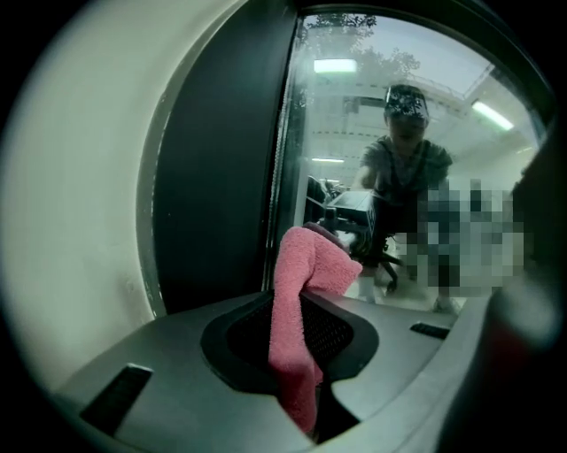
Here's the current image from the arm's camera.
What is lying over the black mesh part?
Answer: A cloth
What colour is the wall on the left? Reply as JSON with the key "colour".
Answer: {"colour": "white"}
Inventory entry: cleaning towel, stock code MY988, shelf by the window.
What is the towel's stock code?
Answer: The towel's stock code is MY988.
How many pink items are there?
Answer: There is one pink item.
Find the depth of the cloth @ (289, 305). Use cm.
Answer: 8.5 centimeters
